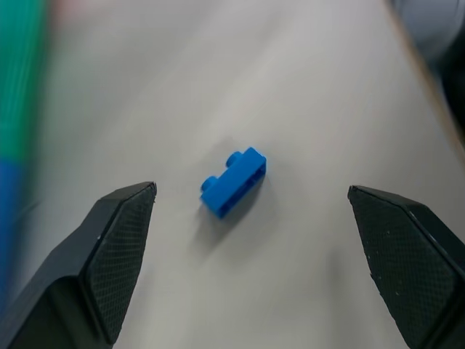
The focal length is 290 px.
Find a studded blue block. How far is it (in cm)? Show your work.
Position in the image: (233, 182)
Endpoints: (207, 207), (259, 154)
Apparent size = √((259 - 207)² + (207 - 154)²) = 74 px
True size ≈ 3.4 cm
Distance from the camera = focal length × true size / apparent size = 290 × 3.4 / 74 = 13.3 cm
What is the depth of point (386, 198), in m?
0.081
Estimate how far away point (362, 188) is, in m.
0.095
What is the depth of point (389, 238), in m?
0.077
